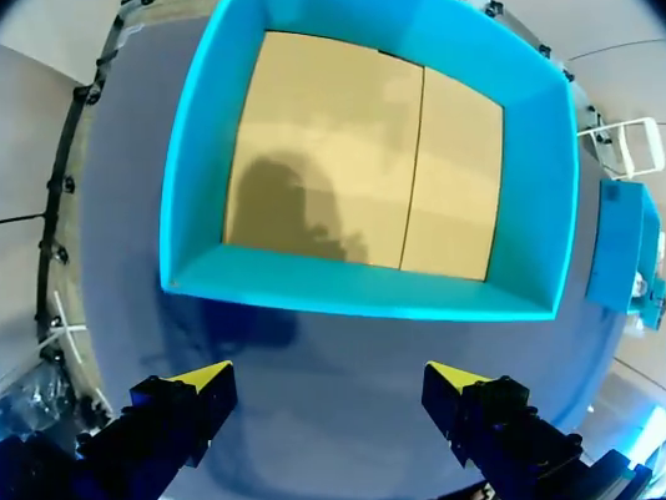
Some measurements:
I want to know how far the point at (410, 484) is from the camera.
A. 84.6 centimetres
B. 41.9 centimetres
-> B. 41.9 centimetres
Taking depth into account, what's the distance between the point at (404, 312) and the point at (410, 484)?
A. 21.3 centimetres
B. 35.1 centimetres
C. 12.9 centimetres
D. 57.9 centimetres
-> D. 57.9 centimetres
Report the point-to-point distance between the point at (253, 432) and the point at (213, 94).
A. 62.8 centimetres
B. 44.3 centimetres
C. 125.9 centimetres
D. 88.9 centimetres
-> B. 44.3 centimetres
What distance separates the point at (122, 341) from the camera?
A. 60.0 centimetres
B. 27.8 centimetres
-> B. 27.8 centimetres
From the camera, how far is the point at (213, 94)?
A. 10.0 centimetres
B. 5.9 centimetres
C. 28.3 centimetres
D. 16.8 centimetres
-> D. 16.8 centimetres
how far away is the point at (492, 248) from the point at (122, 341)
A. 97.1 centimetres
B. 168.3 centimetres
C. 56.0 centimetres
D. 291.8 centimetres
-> C. 56.0 centimetres
